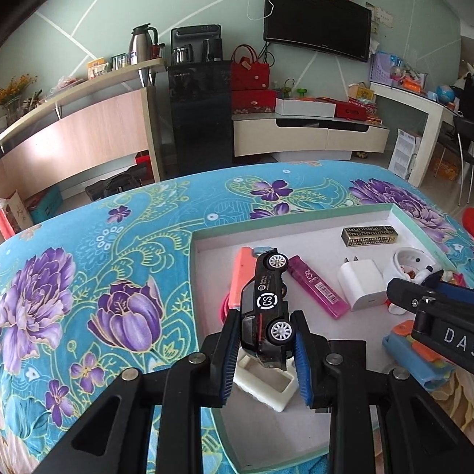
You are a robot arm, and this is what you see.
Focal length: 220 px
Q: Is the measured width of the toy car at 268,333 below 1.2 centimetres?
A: no
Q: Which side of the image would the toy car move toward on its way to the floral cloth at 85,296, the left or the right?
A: left
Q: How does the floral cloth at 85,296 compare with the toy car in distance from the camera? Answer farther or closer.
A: farther
